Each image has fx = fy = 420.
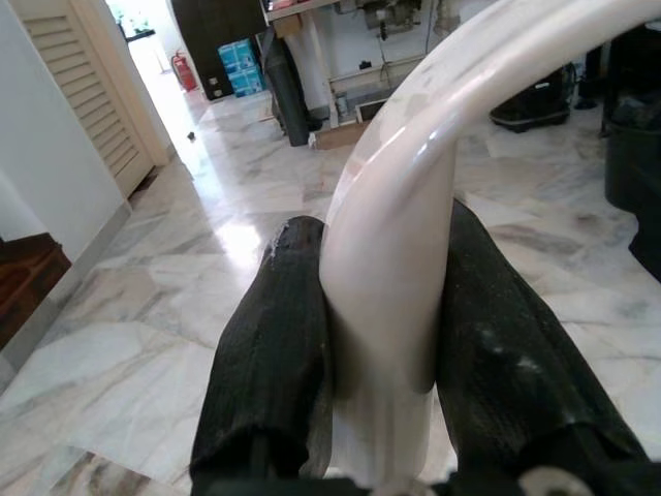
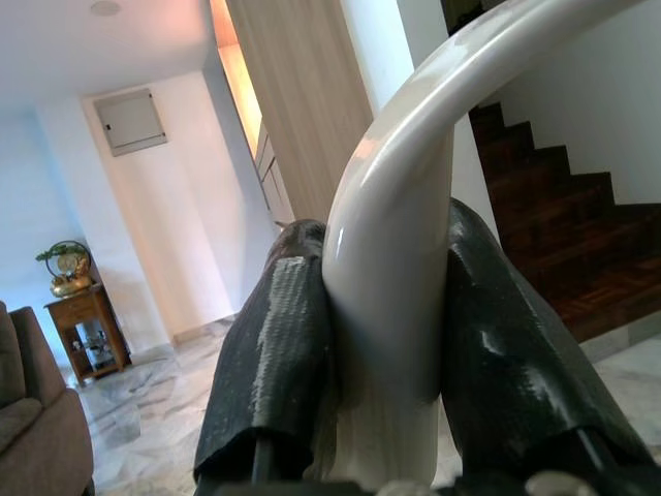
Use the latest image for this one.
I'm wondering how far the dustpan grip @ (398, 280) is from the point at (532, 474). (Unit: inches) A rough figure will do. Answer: about 2 inches
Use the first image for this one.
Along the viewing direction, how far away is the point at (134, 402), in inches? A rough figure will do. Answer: about 43 inches
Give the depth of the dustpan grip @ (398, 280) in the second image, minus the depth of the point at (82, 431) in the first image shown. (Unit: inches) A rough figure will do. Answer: -39 inches
